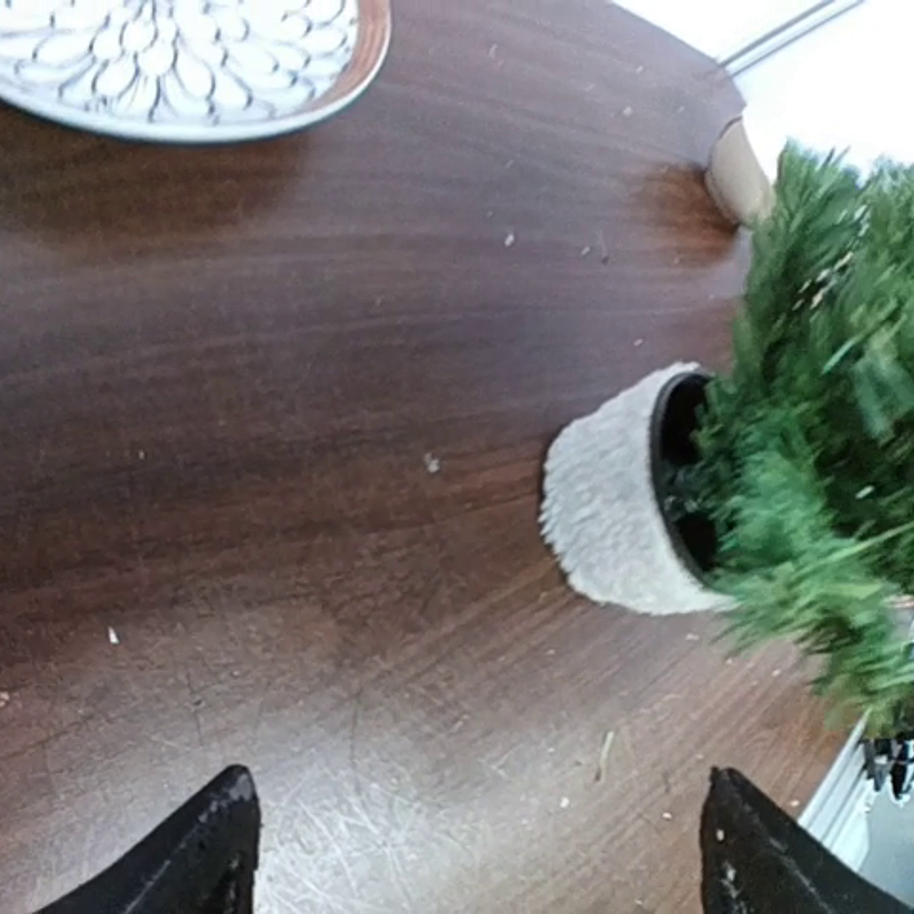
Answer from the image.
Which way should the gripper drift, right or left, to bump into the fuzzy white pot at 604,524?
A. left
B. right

B

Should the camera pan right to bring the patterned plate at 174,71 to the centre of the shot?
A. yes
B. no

B

